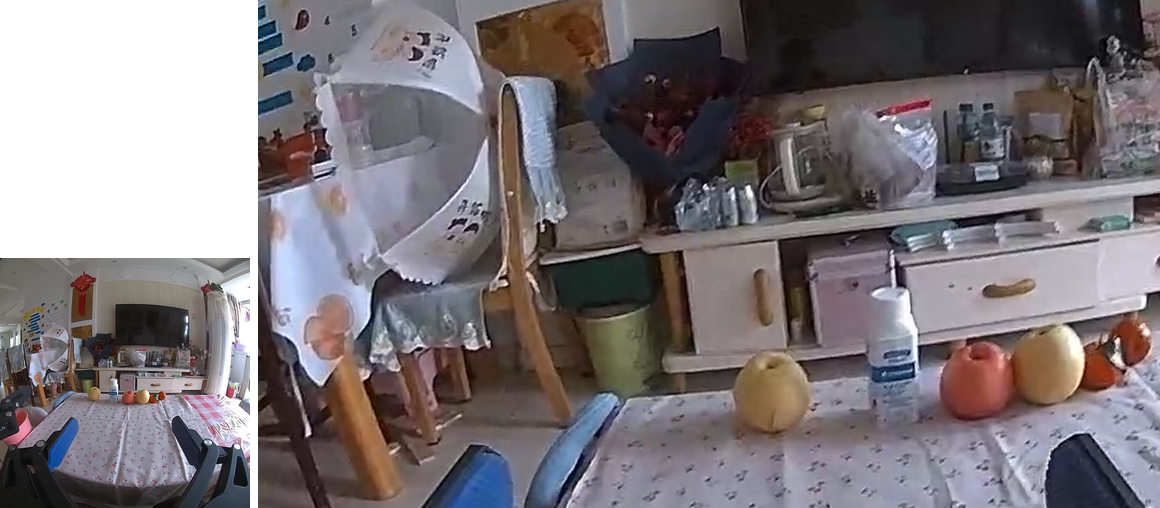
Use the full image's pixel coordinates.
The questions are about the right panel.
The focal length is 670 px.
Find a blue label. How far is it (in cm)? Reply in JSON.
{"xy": [894, 354], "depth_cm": 64.1}
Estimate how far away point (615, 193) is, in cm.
180.5
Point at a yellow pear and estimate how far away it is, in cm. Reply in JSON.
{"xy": [772, 391], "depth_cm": 66.4}
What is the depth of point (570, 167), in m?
1.804
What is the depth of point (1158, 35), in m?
1.789
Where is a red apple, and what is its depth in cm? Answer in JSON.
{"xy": [976, 380], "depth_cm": 62.8}
